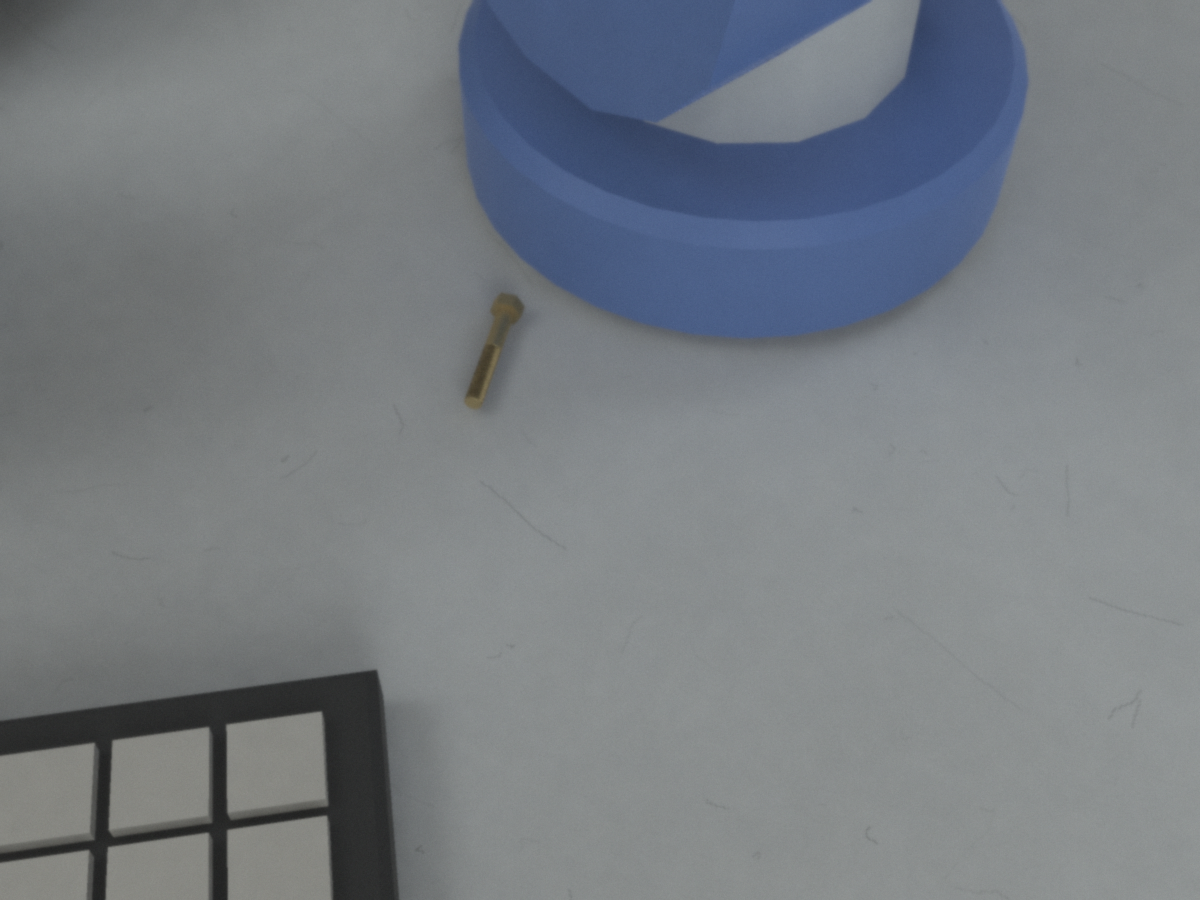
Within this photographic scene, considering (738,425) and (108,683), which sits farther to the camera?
(738,425)

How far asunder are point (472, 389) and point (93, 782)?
11.1cm

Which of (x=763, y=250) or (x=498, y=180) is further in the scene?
(x=498, y=180)

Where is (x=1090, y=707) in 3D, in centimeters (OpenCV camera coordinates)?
(9.0, 4.7, 27.4)

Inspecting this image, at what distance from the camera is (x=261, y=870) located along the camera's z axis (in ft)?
0.78

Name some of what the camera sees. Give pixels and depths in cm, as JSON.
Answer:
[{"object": "bolt", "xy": [493, 346], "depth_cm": 32.0}]

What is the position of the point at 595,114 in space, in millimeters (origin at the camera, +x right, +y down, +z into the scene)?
(-1, -72, 320)

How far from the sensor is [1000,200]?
35.5 cm

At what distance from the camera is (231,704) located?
25.9 cm

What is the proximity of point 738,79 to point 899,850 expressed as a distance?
15.2 cm

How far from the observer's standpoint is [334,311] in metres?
0.33

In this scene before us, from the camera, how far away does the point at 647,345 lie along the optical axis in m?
0.33

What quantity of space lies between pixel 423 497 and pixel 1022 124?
181 millimetres

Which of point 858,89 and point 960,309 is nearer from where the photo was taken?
point 858,89

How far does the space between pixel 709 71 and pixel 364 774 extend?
0.442 feet

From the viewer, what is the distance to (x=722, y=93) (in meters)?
0.30

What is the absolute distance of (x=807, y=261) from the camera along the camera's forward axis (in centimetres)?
30.5

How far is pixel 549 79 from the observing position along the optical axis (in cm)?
32.7
